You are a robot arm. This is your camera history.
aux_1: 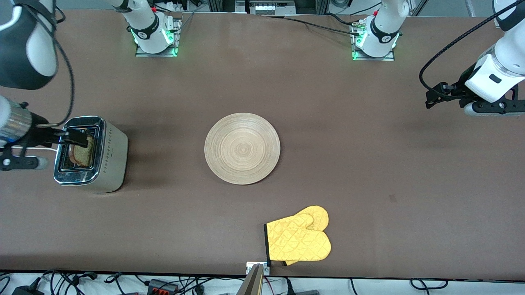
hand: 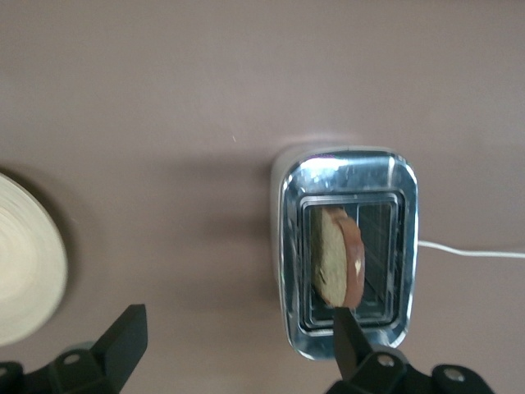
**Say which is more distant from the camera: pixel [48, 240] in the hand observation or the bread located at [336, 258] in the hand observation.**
pixel [48, 240] in the hand observation

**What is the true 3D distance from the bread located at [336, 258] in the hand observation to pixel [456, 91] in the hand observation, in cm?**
approximately 37.4 cm

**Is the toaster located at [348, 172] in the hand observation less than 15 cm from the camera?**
no

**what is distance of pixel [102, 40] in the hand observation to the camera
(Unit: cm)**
approximately 46.9 cm

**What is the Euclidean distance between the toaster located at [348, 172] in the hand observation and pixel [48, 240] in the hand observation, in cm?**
approximately 47.5 cm

